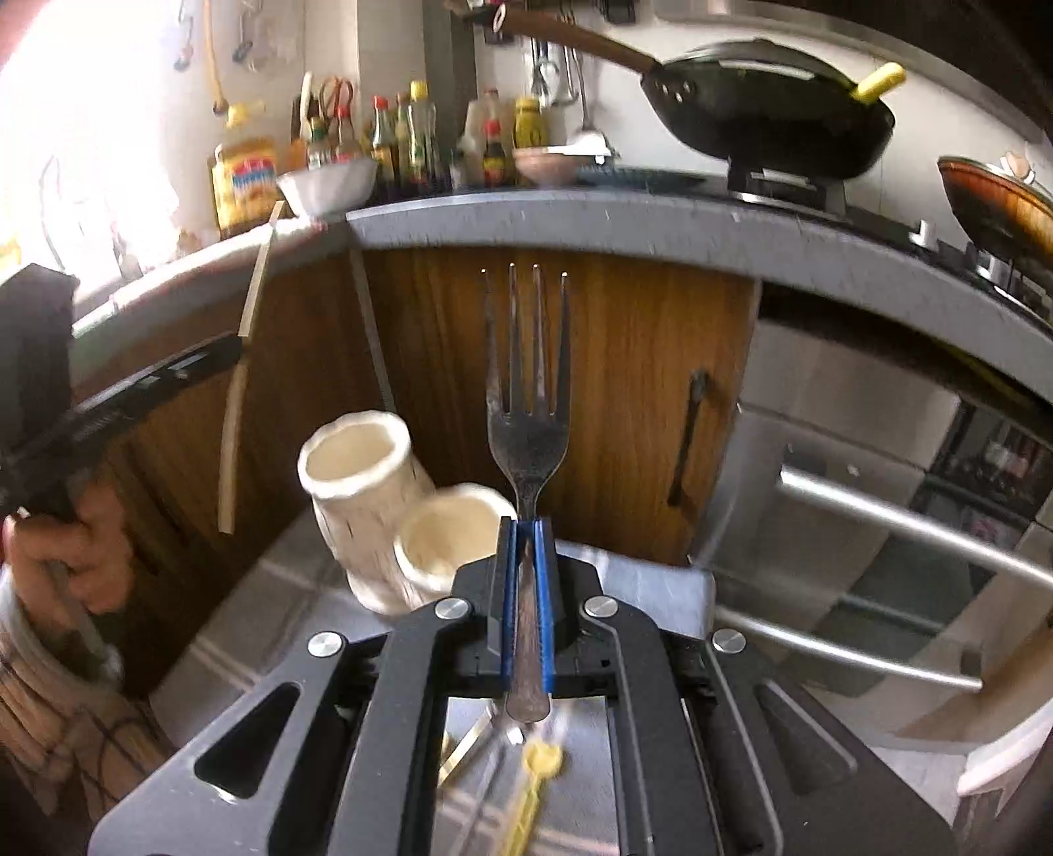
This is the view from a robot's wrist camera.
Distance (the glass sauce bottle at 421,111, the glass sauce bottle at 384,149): 11 cm
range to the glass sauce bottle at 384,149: 62 cm
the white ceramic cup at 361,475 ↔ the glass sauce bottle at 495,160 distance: 78 cm
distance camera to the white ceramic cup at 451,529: 27 cm
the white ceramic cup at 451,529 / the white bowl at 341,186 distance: 60 cm
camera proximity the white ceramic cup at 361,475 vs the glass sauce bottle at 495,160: the white ceramic cup
